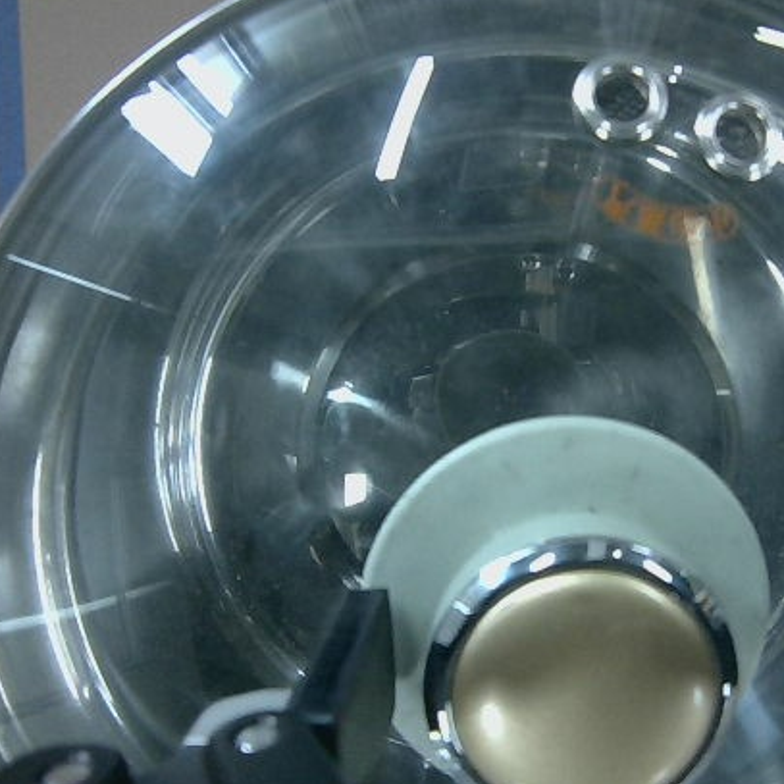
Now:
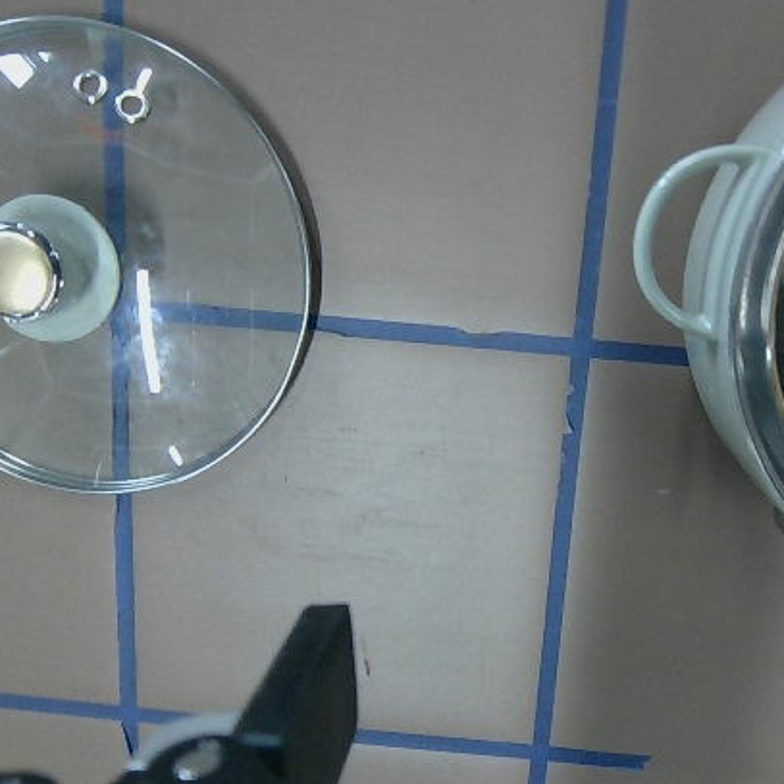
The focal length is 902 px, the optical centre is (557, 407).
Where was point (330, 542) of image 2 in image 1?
out of view
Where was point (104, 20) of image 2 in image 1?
out of view
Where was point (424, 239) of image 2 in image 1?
out of view
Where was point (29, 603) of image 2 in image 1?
out of view
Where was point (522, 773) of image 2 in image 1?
out of view
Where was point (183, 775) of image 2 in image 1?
on the gripper
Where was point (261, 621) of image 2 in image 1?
out of view
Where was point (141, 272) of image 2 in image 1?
out of view
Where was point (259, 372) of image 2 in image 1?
out of view
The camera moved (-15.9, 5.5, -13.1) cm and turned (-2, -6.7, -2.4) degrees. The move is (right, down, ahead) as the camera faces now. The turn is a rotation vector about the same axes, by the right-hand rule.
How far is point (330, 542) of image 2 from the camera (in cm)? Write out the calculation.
Match in image 1: out of view, so can't triangulate
Depth ≈ 48.7 cm
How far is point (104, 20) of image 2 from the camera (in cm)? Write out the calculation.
Match in image 1: out of view, so can't triangulate
Depth ≈ 43.0 cm
